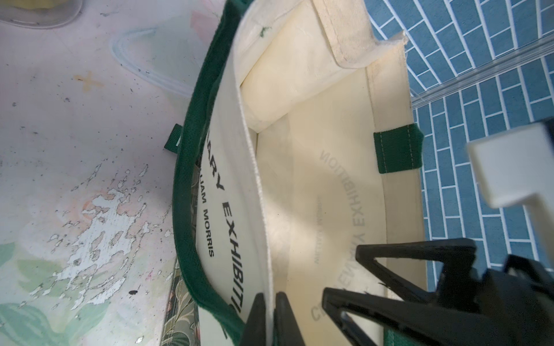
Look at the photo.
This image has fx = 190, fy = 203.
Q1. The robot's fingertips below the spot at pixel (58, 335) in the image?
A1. No.

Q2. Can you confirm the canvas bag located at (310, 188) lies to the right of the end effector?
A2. Yes.

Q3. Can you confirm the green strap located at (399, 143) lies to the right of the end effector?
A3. Yes.

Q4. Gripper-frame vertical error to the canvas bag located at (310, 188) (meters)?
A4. Down: 0.033 m.

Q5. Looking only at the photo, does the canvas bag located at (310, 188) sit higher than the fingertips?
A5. Yes.

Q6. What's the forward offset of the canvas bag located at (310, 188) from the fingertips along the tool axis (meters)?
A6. Approximately 0.154 m.

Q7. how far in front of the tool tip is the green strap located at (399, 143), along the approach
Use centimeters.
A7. Approximately 11.2 cm.

